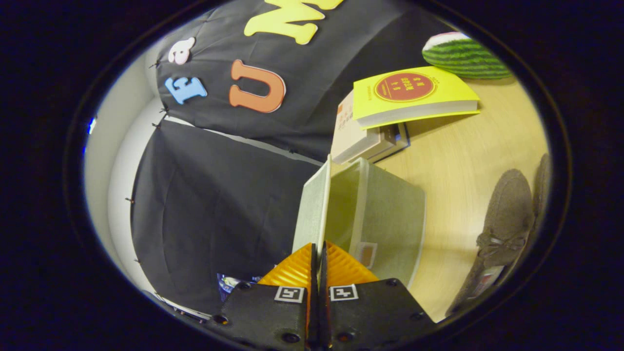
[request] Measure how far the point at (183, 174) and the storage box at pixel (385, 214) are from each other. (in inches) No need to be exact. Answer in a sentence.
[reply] The storage box at pixel (385, 214) lies at a distance from the point at (183, 174) of about 46 inches.
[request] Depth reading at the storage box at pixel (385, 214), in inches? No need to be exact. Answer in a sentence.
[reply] The image puts the storage box at pixel (385, 214) at a depth of 8 inches.
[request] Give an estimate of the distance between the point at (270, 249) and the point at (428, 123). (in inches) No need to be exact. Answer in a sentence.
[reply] A straight line from the point at (270, 249) to the point at (428, 123) would be 41 inches long.
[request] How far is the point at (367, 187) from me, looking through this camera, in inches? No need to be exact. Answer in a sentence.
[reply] Looking through the camera, the point at (367, 187) is about 8 inches away.
